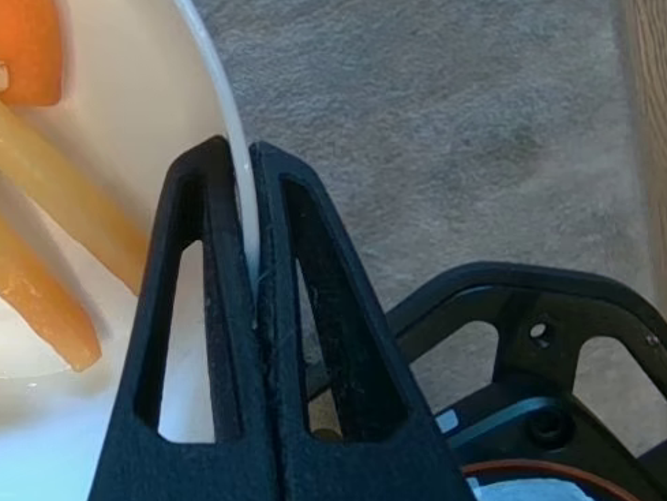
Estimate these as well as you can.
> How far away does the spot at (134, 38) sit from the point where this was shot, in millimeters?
That's 130 millimeters.
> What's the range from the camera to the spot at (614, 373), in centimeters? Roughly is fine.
It's roughly 82 centimeters from the lens.
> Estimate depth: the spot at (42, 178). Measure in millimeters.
Maybe 123 millimeters.
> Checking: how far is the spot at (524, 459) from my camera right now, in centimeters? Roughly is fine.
Its depth is about 24 centimeters.
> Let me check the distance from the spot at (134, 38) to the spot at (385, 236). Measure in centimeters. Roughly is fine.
Roughly 64 centimeters in a straight line.
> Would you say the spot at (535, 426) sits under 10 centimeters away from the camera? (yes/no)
No
